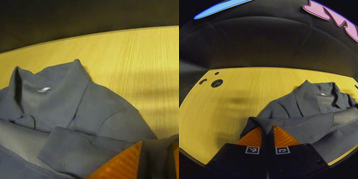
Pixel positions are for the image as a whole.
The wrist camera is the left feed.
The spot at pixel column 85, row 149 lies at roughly 184 mm from the camera.
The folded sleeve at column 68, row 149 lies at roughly 192 mm from the camera.
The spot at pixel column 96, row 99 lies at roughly 233 mm from the camera.
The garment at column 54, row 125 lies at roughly 236 mm from the camera.
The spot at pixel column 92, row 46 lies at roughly 335 mm from the camera.
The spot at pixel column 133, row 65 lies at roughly 251 mm from the camera.
